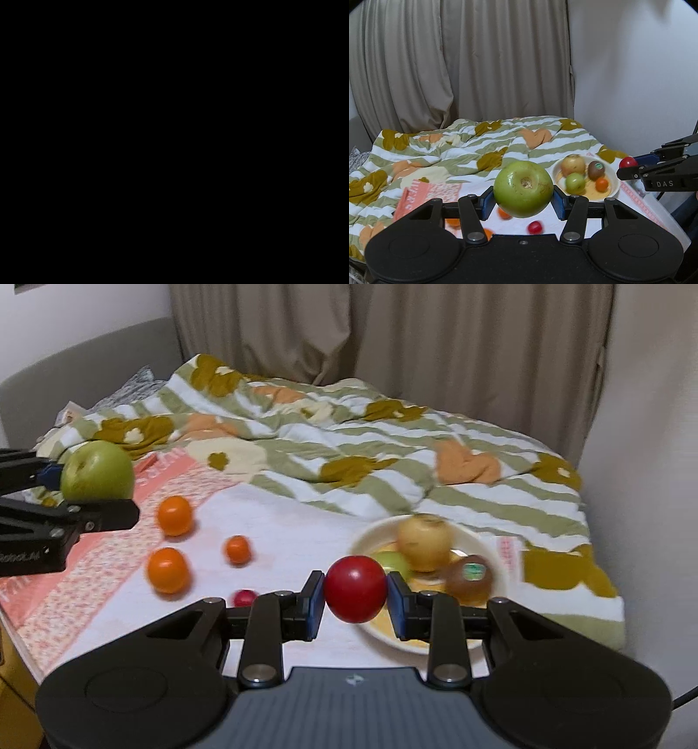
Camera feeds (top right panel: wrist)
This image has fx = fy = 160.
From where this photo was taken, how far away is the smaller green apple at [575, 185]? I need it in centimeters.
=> 37.9 cm
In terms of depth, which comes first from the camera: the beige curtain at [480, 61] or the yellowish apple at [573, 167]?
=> the yellowish apple
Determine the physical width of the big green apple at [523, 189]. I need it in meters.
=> 0.047 m
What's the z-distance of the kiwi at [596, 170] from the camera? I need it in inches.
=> 16.7 in
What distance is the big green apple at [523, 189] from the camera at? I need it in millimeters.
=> 122 mm
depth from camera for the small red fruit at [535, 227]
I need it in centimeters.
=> 30.8 cm
